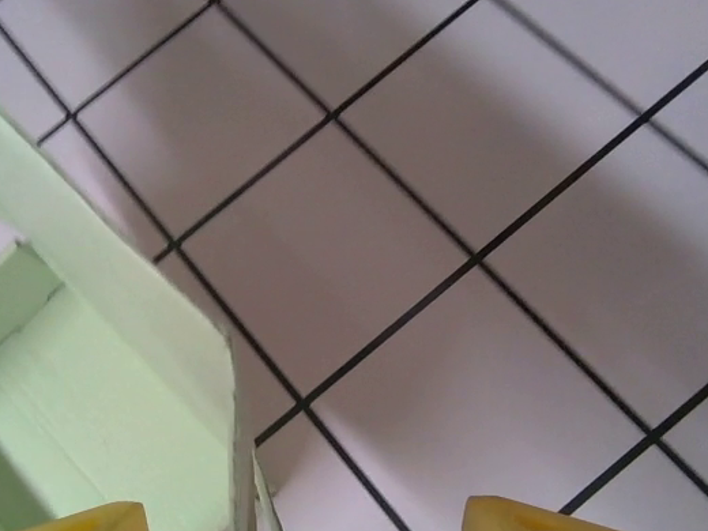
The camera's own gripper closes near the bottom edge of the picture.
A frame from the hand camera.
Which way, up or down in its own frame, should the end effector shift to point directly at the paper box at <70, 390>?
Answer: Down
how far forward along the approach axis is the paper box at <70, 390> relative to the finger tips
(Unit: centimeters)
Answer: About 14.6 centimeters
